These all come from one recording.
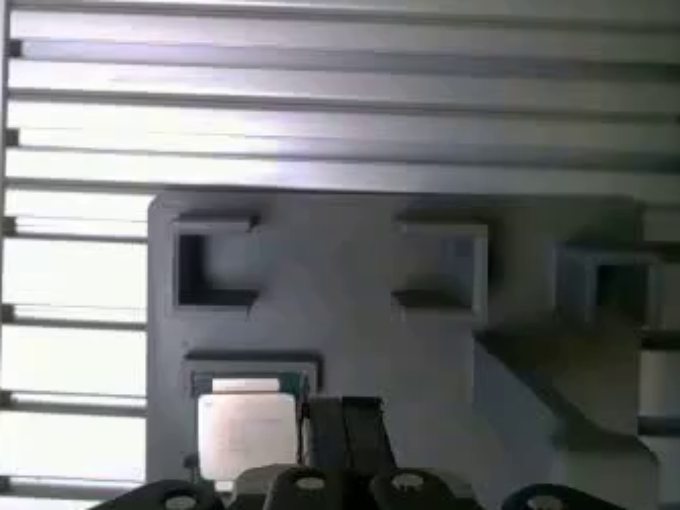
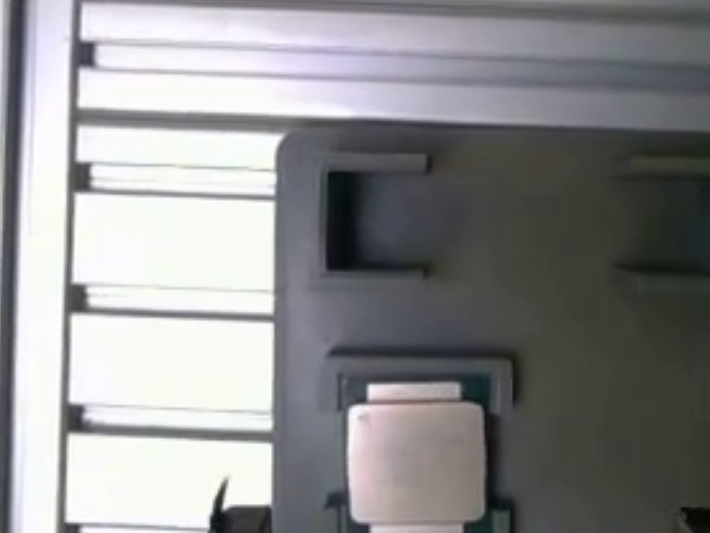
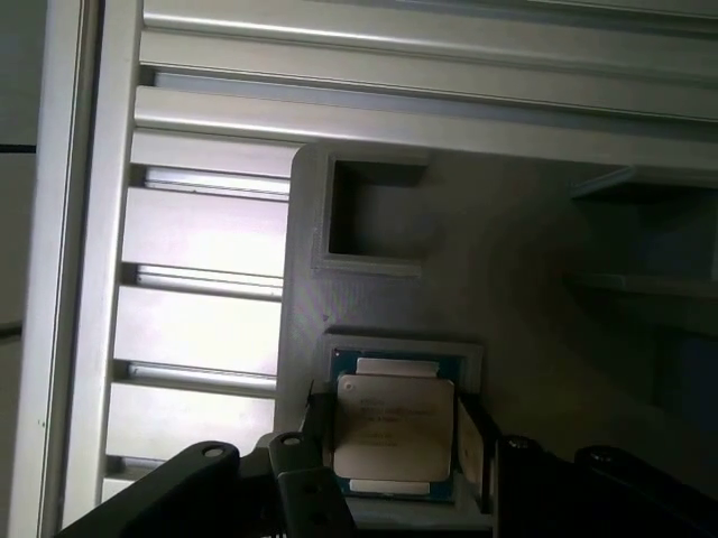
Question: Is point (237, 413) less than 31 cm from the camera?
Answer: yes

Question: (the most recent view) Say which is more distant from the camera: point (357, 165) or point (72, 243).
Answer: point (72, 243)

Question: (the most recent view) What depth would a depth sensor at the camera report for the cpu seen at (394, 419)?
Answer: 15.6 cm

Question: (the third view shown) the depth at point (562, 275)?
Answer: 16.9 cm

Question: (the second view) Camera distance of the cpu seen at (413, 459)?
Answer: 31.1 cm

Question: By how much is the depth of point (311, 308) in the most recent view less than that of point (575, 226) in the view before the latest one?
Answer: 15.0 cm

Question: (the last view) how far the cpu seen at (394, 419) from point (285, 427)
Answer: 4.4 cm

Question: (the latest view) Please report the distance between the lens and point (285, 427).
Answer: 17.0 cm

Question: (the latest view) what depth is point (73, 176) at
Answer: 17.5 cm

